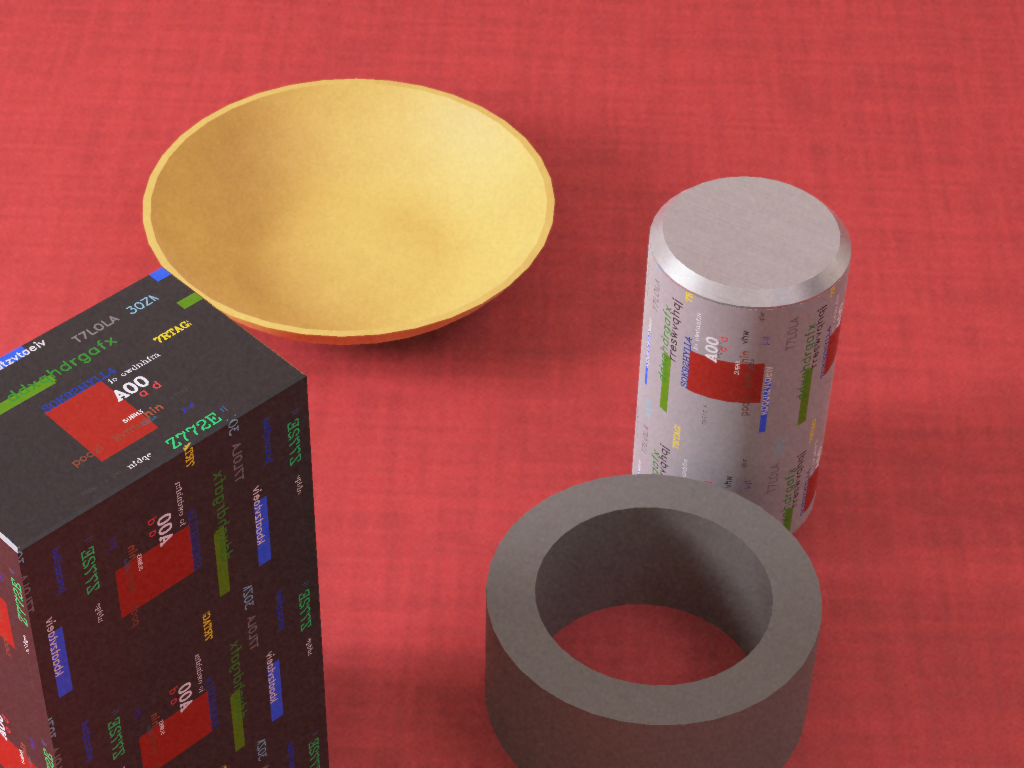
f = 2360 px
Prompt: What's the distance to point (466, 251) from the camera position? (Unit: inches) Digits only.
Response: 37.1

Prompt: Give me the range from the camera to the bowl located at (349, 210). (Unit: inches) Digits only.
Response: 37.8

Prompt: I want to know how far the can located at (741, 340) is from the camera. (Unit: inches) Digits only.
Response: 29.8

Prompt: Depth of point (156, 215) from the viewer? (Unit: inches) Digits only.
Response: 36.1

